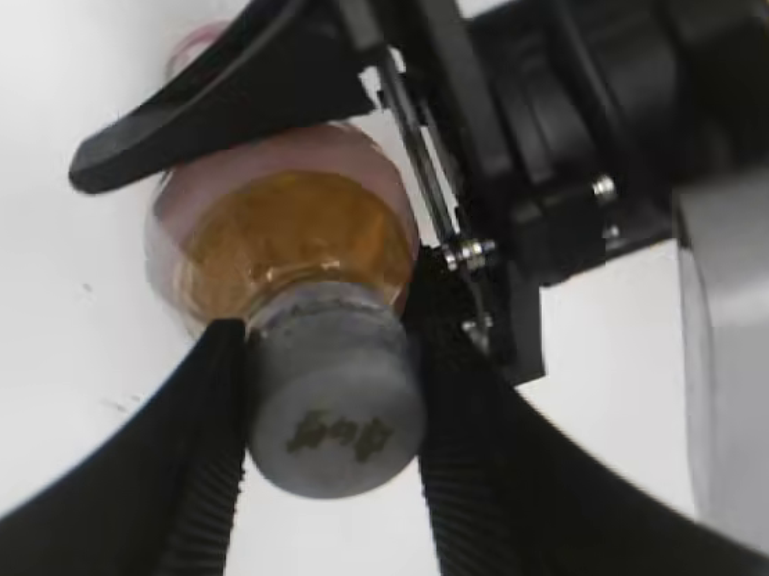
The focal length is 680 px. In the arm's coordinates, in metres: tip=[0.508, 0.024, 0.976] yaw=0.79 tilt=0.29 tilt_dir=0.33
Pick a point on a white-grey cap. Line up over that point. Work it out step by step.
White-grey cap: at (337, 411)
Spot straight below the gripper: (336, 377)
Offset right in the picture ≈ -0.003 m
Offset up in the picture ≈ 0.008 m (measured parallel to the ground, though from here the point appears below the landing spot)
Picture right, in the arm's axes = (cos(yaw), sin(yaw)) = (cos(0.79), sin(0.79)) = (0.704, 0.710)
Picture up, in the arm's axes = (-sin(yaw), cos(yaw)) = (-0.710, 0.704)
Move = offset right × picture right + offset up × picture up = -0.003 × (0.704, 0.710) + 0.008 × (-0.710, 0.704) = (-0.008, 0.004) m
New position = tip + move = (0.508, 0.024) + (-0.008, 0.004) = (0.500, 0.028) m
Distance to move = √((-0.008)² + 0.004²) = 0.009 m
Lined up before moving (within 0.02 m)? 0.009 < 0.02, so yes
